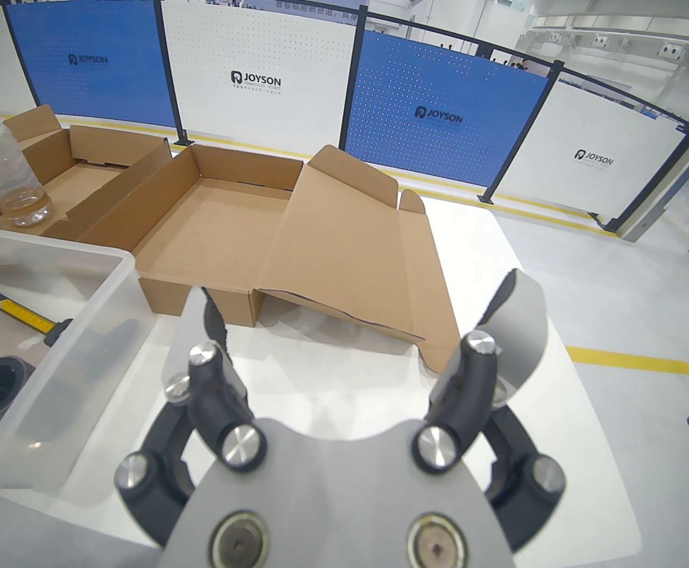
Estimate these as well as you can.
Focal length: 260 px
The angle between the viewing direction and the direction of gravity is 41°.
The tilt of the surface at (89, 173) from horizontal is 1°.
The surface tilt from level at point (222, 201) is 1°.
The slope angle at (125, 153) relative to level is 69°.
